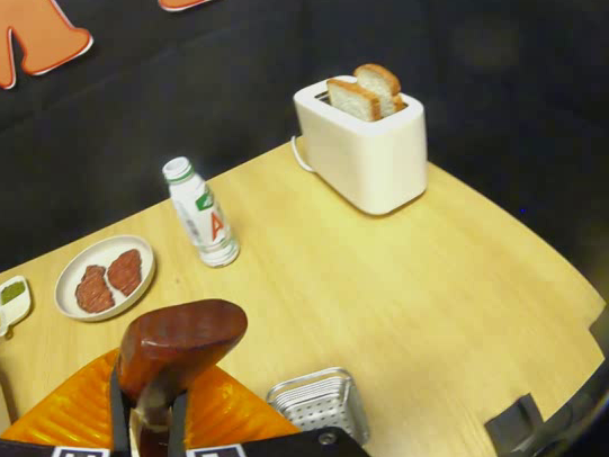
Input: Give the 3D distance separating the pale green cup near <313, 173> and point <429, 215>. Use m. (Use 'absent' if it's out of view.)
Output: absent
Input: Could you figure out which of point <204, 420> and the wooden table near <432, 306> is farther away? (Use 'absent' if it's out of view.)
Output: The wooden table near <432, 306>.
